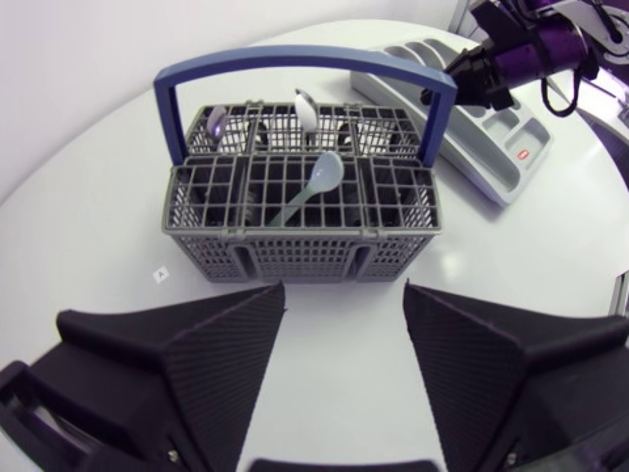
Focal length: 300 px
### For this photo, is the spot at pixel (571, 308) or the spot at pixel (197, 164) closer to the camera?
the spot at pixel (197, 164)

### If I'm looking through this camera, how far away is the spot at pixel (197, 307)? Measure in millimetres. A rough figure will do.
roughly 69 mm

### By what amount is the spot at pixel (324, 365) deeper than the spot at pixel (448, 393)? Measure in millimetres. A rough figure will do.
roughly 209 mm

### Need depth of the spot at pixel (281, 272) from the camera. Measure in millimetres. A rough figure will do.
roughly 281 mm

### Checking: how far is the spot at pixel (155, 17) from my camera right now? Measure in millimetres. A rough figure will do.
roughly 371 mm

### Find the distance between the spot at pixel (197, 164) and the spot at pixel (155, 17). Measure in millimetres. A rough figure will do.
roughly 405 mm

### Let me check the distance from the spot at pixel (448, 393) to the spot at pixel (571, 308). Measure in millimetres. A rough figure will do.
roughly 411 mm

